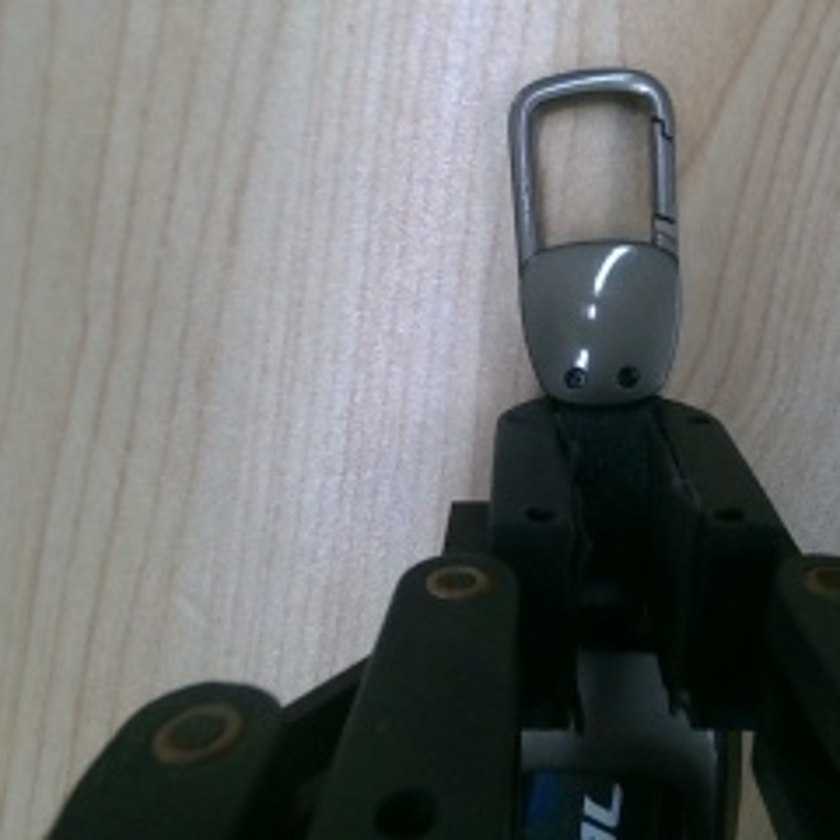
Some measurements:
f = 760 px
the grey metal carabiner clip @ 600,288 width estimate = 20 millimeters
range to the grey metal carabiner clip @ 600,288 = 83 millimeters
